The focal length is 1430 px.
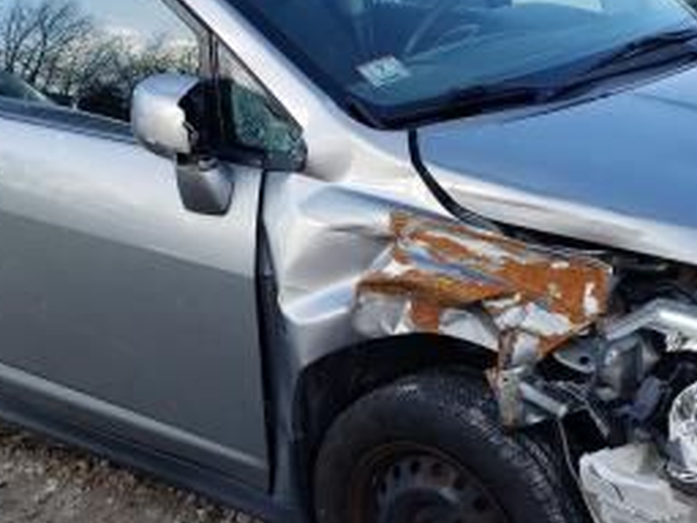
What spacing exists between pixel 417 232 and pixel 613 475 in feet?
2.04

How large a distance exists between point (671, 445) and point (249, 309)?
3.31 ft

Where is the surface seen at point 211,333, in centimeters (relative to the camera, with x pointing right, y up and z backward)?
(-31, -16, -325)

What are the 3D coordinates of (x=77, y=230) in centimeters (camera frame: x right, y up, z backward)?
(-65, 7, -348)

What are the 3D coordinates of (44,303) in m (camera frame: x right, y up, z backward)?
(-0.78, -0.11, -3.68)

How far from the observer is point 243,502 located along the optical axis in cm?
341

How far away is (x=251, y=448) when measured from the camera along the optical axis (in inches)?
130

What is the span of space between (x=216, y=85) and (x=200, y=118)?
0.44 feet

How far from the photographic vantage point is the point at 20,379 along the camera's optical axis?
3903mm

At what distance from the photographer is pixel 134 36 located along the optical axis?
11.2 feet

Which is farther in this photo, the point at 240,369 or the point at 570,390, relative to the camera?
the point at 240,369

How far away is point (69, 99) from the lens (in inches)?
140

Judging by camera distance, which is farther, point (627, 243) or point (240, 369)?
point (240, 369)

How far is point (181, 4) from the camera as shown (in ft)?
10.7

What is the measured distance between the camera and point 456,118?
3068 mm

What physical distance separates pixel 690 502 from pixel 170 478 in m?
1.49

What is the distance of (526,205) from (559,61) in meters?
0.72

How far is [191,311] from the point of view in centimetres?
328

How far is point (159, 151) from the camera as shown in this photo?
10.3 ft

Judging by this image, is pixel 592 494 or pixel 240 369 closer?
pixel 592 494

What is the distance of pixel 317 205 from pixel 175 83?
0.41 meters
